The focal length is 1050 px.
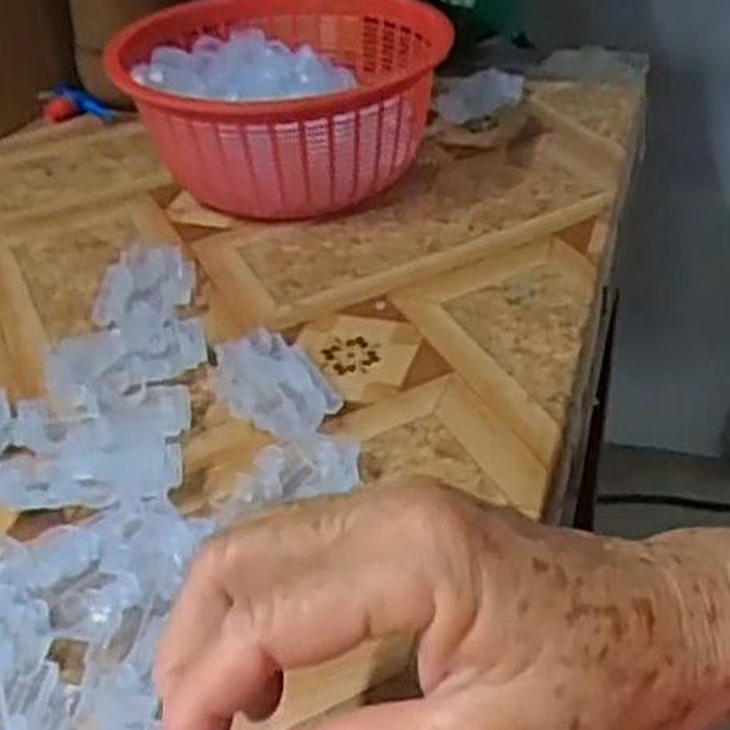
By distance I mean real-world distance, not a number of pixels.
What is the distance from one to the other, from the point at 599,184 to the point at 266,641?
466 millimetres

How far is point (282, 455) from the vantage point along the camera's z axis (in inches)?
16.25

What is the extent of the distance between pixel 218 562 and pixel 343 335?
26.6cm

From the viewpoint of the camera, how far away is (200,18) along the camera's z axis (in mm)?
714

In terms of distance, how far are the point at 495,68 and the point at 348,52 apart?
13.2cm

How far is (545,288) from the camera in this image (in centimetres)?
53.1

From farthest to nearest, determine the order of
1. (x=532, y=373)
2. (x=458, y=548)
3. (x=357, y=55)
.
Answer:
(x=357, y=55) > (x=532, y=373) > (x=458, y=548)

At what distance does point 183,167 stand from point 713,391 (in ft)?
4.253

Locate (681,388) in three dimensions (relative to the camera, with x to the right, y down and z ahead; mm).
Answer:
(515, 38, 1698)

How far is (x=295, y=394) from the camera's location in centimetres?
45.4

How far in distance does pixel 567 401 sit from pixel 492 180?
24.1 centimetres

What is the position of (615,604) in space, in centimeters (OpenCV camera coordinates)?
(5.7, 5.5, 23.6)

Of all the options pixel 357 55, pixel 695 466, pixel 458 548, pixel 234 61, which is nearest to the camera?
pixel 458 548

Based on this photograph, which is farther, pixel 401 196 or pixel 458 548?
pixel 401 196

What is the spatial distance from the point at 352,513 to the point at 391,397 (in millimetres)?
216

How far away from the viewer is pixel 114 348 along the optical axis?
0.489m

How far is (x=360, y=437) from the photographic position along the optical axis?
440mm

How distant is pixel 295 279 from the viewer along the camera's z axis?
56.2 cm

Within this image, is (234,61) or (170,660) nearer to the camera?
(170,660)

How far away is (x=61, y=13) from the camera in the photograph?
0.752m

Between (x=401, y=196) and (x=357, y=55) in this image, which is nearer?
(x=401, y=196)

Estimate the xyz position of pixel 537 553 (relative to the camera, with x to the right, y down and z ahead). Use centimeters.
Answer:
(4.0, 4.3, 23.8)

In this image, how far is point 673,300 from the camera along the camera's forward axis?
167.6 centimetres
